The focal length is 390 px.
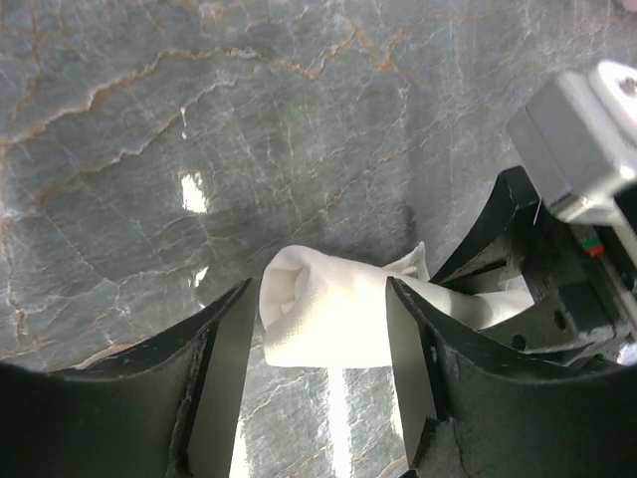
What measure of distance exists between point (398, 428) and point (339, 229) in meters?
0.170

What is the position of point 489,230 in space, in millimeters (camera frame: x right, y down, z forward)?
(81, -5, 191)

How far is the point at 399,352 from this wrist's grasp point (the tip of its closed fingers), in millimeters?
40

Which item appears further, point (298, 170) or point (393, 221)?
point (393, 221)

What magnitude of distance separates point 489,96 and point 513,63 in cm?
3.7

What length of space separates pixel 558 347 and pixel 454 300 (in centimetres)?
6.9

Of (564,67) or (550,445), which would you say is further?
(564,67)

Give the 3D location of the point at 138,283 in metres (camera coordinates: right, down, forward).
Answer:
(-0.076, 0.017, 0.160)

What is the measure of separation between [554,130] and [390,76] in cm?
12.4

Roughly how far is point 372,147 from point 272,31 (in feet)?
0.265

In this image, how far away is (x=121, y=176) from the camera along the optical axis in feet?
0.487

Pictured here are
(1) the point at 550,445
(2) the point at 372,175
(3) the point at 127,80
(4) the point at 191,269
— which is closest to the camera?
(1) the point at 550,445

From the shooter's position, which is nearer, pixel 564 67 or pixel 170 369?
pixel 170 369

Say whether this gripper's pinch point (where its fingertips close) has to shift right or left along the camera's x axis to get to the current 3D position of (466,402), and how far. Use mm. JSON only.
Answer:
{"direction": "right", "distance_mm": 26}

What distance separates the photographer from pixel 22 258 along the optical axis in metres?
0.135

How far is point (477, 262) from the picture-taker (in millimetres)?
203

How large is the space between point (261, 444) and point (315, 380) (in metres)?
0.045

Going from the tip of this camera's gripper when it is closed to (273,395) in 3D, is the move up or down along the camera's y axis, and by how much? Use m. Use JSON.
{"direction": "down", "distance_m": 0.066}

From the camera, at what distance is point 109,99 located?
0.463 feet

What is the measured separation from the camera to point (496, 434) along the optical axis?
2.31 inches

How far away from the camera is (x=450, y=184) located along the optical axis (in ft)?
0.884

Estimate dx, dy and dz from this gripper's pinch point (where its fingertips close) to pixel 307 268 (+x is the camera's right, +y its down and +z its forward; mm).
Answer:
(-6, -6, 28)

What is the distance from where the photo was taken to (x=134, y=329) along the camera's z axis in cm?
16.3

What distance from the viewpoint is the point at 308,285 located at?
6.90 inches

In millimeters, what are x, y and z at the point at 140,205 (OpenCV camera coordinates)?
(-73, -14, 155)

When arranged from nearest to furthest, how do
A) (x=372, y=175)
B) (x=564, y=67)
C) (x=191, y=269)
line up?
(x=191, y=269) → (x=372, y=175) → (x=564, y=67)

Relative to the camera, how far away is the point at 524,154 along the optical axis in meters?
0.126
